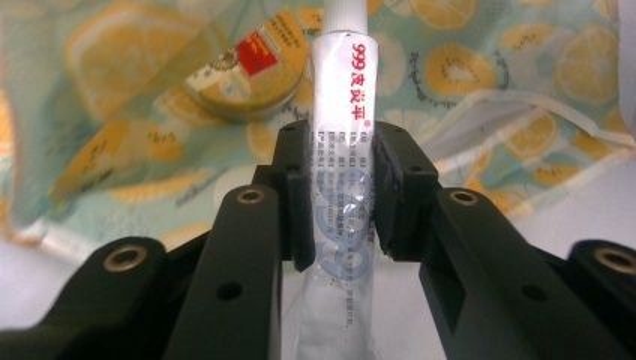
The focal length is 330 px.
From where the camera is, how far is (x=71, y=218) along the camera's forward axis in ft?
0.361

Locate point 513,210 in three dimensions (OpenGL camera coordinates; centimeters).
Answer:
(11.7, -1.8, -19.4)

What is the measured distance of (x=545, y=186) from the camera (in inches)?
7.95

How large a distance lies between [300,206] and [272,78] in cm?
10.8

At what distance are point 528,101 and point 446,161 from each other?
0.272 ft

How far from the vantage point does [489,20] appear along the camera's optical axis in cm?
22.3

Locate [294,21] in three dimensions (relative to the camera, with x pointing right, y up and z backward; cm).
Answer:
(-1.3, 8.8, -18.1)

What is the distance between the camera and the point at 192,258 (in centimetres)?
7.0

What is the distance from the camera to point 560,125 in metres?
0.213

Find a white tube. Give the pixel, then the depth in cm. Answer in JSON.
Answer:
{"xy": [341, 150], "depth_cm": 8.8}

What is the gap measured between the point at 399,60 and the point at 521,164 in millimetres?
100

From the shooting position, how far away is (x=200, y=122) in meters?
0.179

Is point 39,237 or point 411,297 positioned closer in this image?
point 39,237

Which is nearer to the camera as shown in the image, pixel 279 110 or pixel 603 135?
pixel 279 110

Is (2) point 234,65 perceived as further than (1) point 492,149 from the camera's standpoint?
No

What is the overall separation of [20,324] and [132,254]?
137mm

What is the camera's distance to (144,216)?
115 mm

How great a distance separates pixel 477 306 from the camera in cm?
5.5
